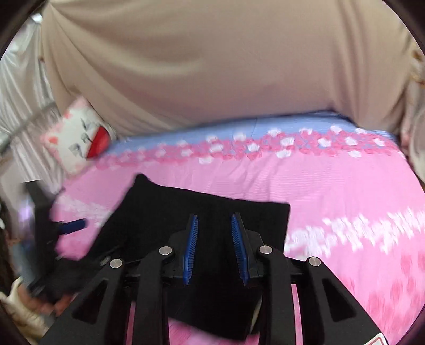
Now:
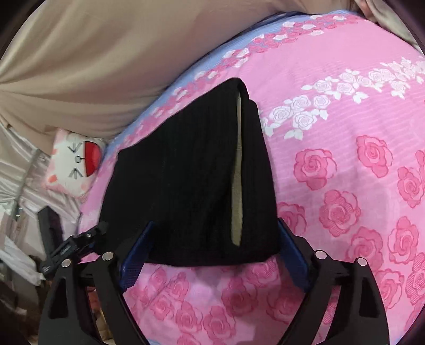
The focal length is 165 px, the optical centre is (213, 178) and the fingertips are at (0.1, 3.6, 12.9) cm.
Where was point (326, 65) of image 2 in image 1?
[349, 201]
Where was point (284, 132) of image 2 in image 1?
[297, 254]
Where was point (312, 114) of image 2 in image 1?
[320, 249]
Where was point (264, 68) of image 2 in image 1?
[301, 177]
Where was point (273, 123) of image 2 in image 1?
[292, 243]
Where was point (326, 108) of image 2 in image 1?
[331, 248]
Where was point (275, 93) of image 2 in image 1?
[303, 213]
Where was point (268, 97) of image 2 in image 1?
[297, 215]
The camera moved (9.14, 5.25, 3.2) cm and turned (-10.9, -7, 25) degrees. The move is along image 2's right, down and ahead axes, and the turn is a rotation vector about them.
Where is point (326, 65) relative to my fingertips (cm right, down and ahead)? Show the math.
In image 1: (349, 201)
Lens distortion: too large to triangulate
Depth ≈ 14.2 cm
Right of the camera ≈ 15.4 cm
Down from the camera ≈ -15.4 cm
From the fingertips = (right, down, depth) - fingertips = (15.4, -15.4, 14.2) - (0.1, 3.6, 12.9) = (15.3, -19.0, 1.3) cm
Between the fingers? no
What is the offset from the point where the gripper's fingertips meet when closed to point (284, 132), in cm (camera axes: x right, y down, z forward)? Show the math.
In image 1: (297, 254)
Lens distortion: too large to triangulate
Depth ≈ 14.5 cm
Right of the camera ≈ 7.0 cm
Down from the camera ≈ -4.5 cm
From the fingertips = (right, down, depth) - fingertips = (7.0, -4.5, 14.5) - (0.1, 3.6, 12.9) = (6.9, -8.1, 1.6) cm
Between the fingers? no
